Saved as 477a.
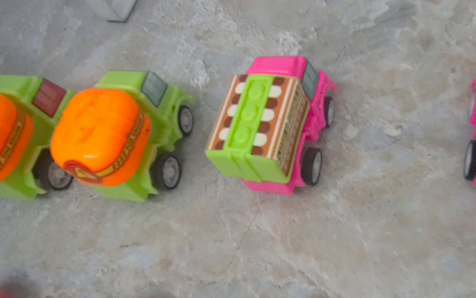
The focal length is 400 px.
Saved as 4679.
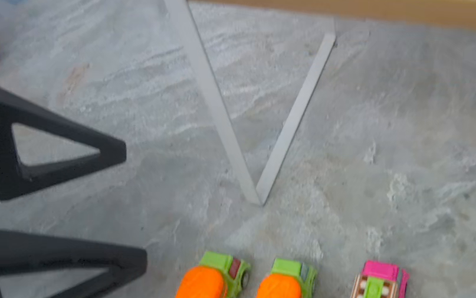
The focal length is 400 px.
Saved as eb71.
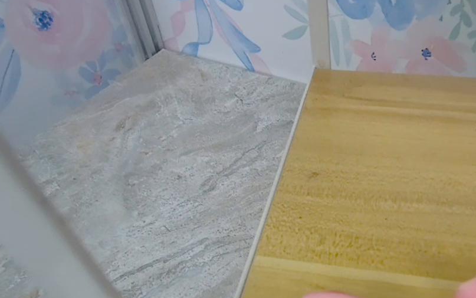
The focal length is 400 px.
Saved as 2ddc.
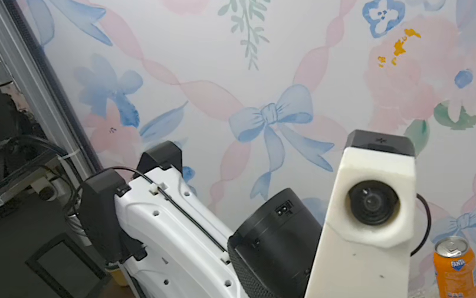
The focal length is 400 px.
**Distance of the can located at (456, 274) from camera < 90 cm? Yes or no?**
Yes.

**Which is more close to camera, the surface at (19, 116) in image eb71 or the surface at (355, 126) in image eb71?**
The surface at (355, 126) in image eb71.

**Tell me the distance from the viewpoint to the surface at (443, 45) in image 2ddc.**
60.0 cm.

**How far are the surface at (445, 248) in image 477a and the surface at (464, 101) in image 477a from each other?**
5.7 cm.

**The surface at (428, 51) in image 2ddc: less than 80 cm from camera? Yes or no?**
Yes.

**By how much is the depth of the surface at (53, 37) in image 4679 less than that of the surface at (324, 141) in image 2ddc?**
13.5 cm.

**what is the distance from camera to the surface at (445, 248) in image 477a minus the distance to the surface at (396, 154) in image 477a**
-2.3 cm.

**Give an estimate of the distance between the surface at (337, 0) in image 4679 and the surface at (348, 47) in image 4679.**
25.4 cm.

